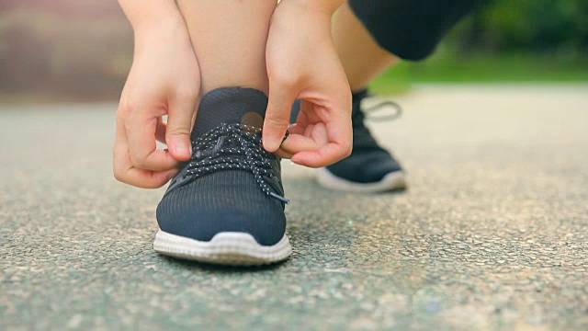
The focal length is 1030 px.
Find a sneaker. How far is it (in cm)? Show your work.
Pixel: (225, 188)
Edge pixels: (218, 262), (236, 87)
Size in the image = sqrt((236 - 218)^2 + (262 - 87)^2) = 176 px
Actual size ≈ 13.3 cm
Depth = focal length * actual size / size in the image = 1030 * 13.3 / 176 = 77.8 cm
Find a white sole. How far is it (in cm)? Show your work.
Pixel: (223, 248)
Edge pixels: (153, 245), (291, 252)
Size in the image = sqrt((291 - 153)^2 + (252 - 245)^2) = 138 px
Actual size ≈ 9.8 cm
Depth = focal length * actual size / size in the image = 1030 * 9.8 / 138 = 73.1 cm
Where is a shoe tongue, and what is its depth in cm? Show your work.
Pixel: (230, 109)
Edge pixels: (196, 118), (266, 100)
Size in the image = sqrt((266 - 196)^2 + (118 - 100)^2) = 72 px
Actual size ≈ 5.8 cm
Depth = focal length * actual size / size in the image = 1030 * 5.8 / 72 = 83.0 cm
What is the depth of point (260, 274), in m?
0.73
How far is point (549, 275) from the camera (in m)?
0.74
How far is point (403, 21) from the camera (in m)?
1.01
